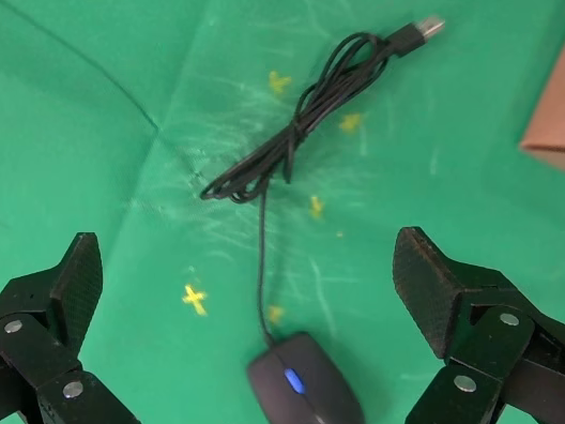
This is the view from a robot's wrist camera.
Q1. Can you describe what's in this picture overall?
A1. A black computer mouse with a blue scroll wheel lies on a creased green surface, with its cable bundled up above it. Two dark gripper fingers reach in from the lower left and lower right, and part of a brown object shows at the right edge. A few yellow marks are scattered over the green.

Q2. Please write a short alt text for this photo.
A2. A wired black mouse with a bundled cable on a green surface, seen between two gripper fingers.

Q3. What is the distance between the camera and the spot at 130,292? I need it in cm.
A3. 29.0 cm.

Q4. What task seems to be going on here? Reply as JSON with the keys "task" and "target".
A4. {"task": "possibly positioning the gripper to pick up an object", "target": "wired computer mouse"}

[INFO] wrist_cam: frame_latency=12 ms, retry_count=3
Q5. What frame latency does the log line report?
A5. The log line reports a frame latency of 12 ms.

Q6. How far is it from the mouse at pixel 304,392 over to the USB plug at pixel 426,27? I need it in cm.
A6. 25.7 cm.

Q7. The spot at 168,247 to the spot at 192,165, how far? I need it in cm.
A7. 5.5 cm.

